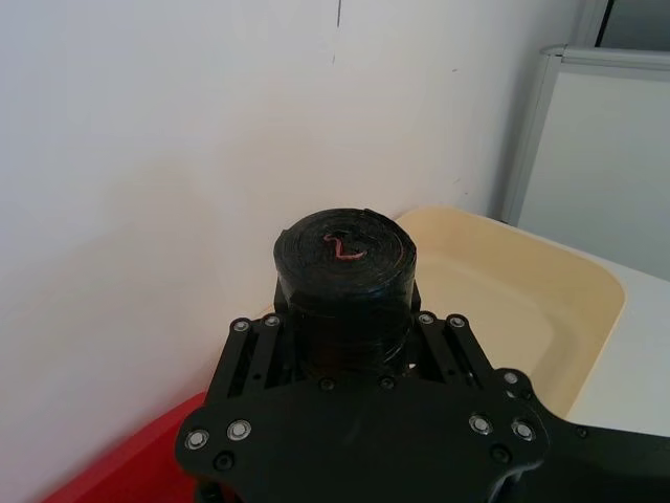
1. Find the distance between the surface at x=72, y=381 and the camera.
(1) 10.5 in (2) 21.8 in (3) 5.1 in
(1) 10.5 in
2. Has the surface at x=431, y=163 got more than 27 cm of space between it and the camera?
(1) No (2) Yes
(2) Yes
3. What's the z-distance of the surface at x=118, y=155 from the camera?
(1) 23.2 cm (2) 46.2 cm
(1) 23.2 cm
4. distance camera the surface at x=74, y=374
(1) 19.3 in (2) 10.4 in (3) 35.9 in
(2) 10.4 in
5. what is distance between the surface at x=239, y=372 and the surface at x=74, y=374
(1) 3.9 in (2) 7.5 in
(2) 7.5 in
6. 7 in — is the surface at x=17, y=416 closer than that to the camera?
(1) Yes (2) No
(2) No
